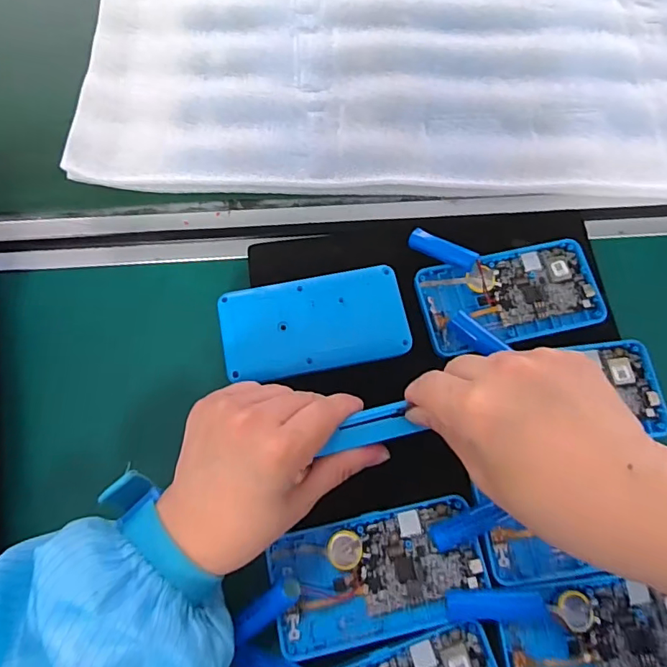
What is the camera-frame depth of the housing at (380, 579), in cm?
29.2
